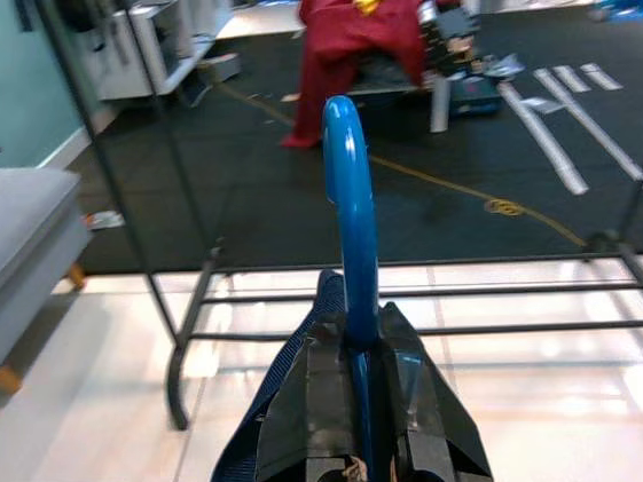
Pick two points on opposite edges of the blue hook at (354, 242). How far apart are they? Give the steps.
True size ≈ 4.9 cm
Endpoints: (338, 96), (367, 349)
Apparent size = sqrt((367 - 338)^2 + (349 - 96)^2) = 255 px
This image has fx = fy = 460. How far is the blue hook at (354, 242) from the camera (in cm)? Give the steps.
Distance from the camera = focal length * true size / apparent size = 460 * 4.9 / 255 = 8.8 cm
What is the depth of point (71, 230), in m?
1.168
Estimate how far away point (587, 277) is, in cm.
115.0
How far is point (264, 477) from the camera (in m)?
0.066
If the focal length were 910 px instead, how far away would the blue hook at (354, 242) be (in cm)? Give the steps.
Distance from the camera = focal length * true size / apparent size = 910 * 4.9 / 255 = 17.5 cm
